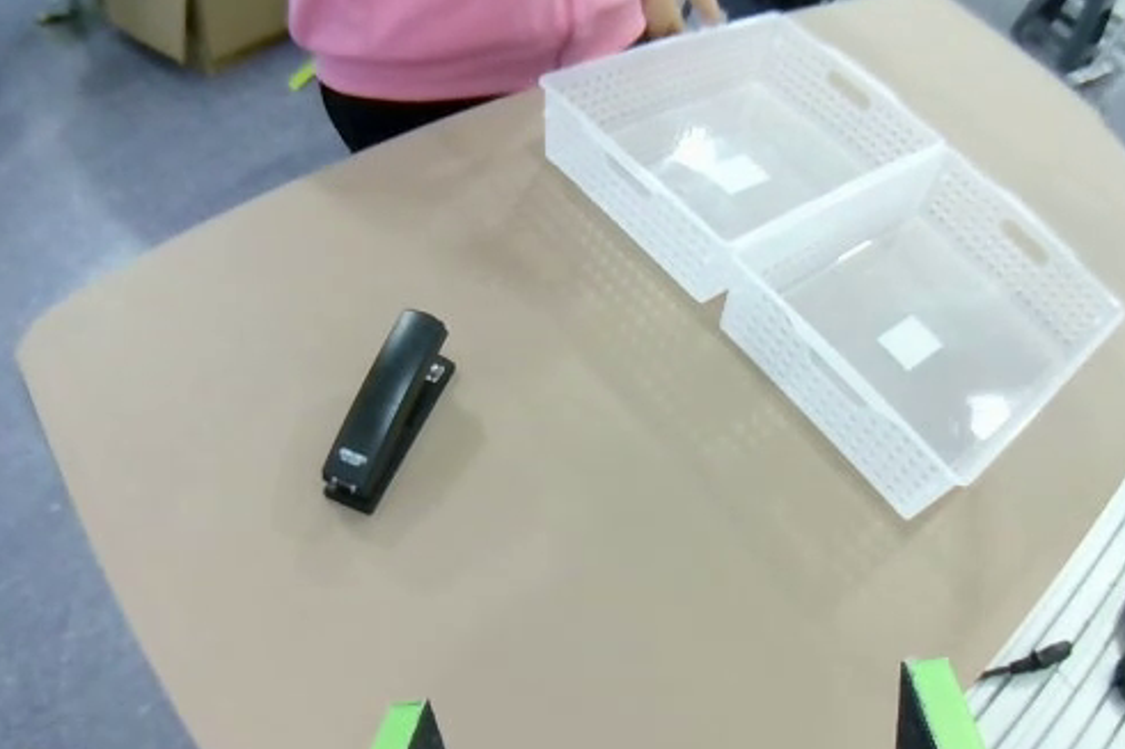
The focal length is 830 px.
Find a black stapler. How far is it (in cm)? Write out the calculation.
Position in the image: (406, 379)
Endpoints: (339, 500), (439, 322)
Size in the image = √((439 − 339)² + (500 − 322)²) = 204 px
Real size ≈ 11.9 cm
Distance = focal length × real size ÷ size in the image = 830 × 11.9 ÷ 204 = 48.4 cm
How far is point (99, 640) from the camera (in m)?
1.260
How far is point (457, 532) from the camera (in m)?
0.483
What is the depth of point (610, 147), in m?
0.562
